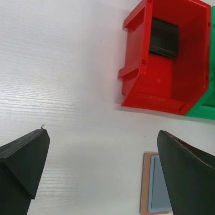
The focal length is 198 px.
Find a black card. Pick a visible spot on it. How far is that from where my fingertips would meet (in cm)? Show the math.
Where the fingertips would meet: pixel (102, 133), depth ≈ 14.9 cm
Black card: pixel (163, 37), depth ≈ 35.0 cm
Forward = object depth - fingertip depth = 35.0 - 14.9 = 20.1 cm
Right of the fingertips ≈ 10.2 cm
Down from the fingertips ≈ -14.8 cm
Distance = √(forward² + right² + down²) = √(20.1² + 10.2² + (-14.8)²) = 27.0 cm
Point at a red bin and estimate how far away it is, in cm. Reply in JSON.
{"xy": [167, 77], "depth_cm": 36.6}
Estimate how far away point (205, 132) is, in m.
0.396
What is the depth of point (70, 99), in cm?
29.9
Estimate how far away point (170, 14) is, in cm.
33.4
